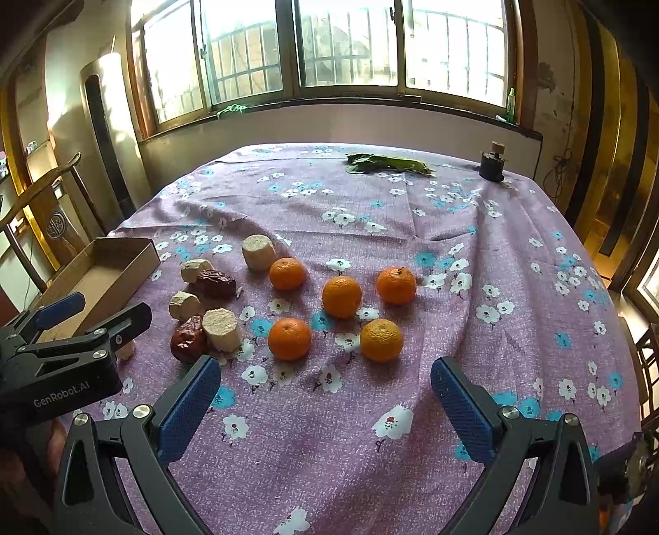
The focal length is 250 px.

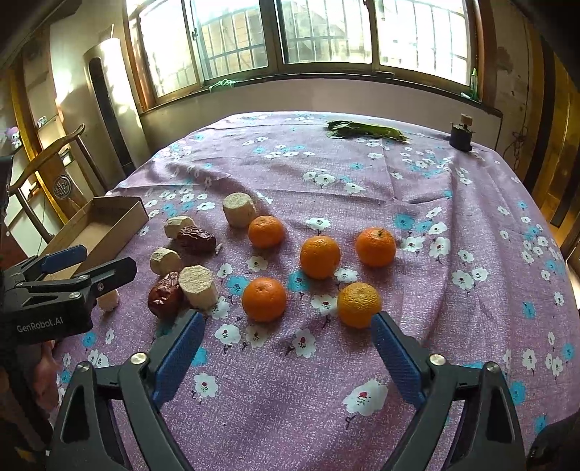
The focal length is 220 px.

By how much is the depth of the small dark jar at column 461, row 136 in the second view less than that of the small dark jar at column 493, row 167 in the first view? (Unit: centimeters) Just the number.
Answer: 8.3
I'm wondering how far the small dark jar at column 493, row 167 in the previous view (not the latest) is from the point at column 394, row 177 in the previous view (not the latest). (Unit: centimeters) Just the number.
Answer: 25.3
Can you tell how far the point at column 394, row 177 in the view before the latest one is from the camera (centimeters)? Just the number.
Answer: 45.0
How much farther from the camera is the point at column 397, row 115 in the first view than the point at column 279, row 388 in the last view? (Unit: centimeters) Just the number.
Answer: 87.2
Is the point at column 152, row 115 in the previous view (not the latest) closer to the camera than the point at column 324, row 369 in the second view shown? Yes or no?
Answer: No
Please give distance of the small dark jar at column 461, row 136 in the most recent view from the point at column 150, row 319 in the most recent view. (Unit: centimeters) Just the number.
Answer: 66.7
